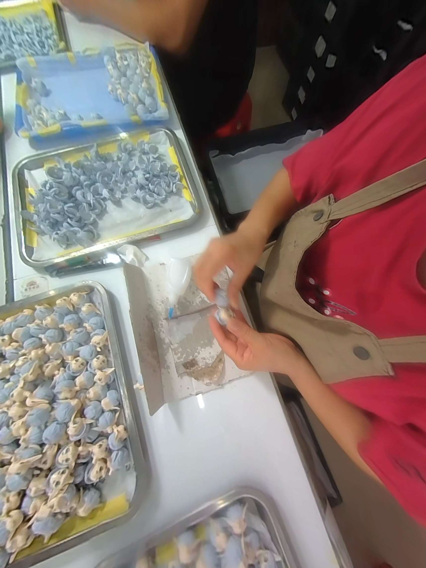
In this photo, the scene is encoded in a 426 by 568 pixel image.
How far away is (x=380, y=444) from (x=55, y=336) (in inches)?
18.69

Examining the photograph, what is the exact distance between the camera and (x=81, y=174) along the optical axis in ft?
1.23

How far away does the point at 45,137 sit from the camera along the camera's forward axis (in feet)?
1.37

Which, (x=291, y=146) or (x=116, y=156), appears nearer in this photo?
(x=116, y=156)

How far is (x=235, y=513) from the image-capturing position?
253 millimetres

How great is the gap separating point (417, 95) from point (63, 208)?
0.50 m

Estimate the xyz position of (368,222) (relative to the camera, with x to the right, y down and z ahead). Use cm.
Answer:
(16.0, -6.4, 19.2)

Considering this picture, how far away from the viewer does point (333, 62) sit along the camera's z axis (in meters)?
1.12

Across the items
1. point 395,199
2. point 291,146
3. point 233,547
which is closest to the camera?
point 395,199

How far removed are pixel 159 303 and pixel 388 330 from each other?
1.016 ft

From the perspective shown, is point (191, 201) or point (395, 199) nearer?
point (395, 199)

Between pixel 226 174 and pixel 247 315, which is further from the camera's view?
pixel 226 174

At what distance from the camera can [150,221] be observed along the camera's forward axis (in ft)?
1.24

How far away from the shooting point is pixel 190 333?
324mm

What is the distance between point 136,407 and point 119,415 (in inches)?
1.05

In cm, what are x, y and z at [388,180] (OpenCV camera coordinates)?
(15.8, -9.3, 16.7)

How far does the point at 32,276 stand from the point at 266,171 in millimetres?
815

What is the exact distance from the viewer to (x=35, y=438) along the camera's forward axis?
0.25 meters

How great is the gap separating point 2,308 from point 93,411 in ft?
0.79

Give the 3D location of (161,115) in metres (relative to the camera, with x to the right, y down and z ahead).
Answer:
(-0.116, -0.378, 0.416)

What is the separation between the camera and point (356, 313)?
205 millimetres

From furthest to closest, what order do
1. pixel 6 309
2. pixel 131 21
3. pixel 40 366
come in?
pixel 131 21, pixel 6 309, pixel 40 366

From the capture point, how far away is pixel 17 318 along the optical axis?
1.023 feet
